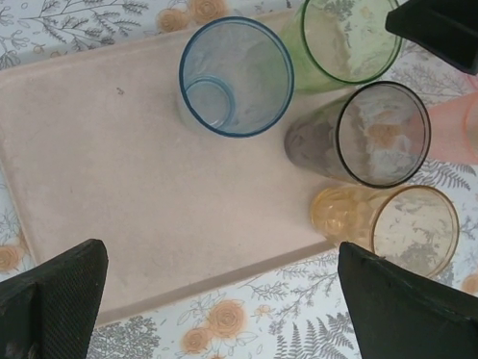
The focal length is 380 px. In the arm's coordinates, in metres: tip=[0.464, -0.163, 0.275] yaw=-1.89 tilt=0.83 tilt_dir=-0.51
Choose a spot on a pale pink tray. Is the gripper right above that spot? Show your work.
Pale pink tray: pixel (194, 212)
Where the gripper would land: (174, 204)
Gap right in the picture ≈ 0.023 m
Gap up in the picture ≈ -0.009 m
Picture right, in the arm's axes = (cos(yaw), sin(yaw)) = (cos(-1.89), sin(-1.89)) = (-0.314, -0.949)
Picture up, in the arm's axes = (-sin(yaw), cos(yaw)) = (0.949, -0.314)
Move = gap right × picture right + gap up × picture up = 0.023 × (-0.314, -0.949) + (-0.009) × (0.949, -0.314) = (-0.016, -0.019) m
New position = tip + move = (0.464, -0.163) + (-0.016, -0.019) = (0.448, -0.182) m
Length of the move = √((-0.016)² + (-0.019)²) = 0.025 m
Lined up (within 0.02 m)? 0.025 ≥ 0.02, so no
